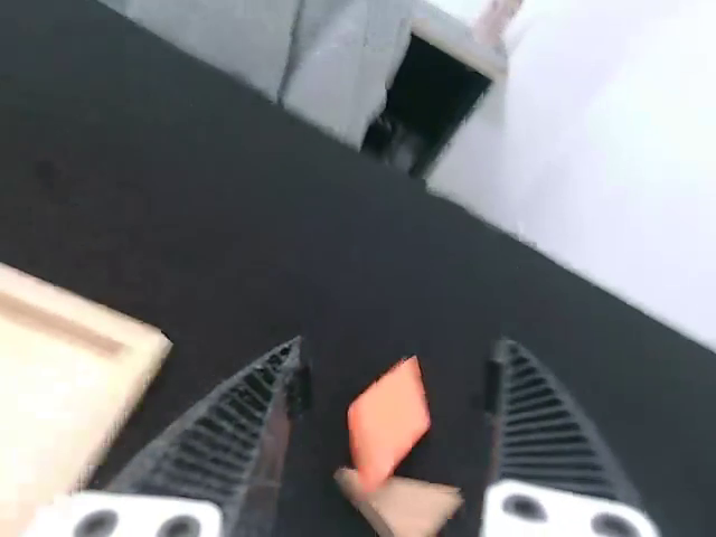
1. The point at (540, 203) is further than the point at (402, 442) by how much? Tell me briefly.
The gap is 0.762 m.
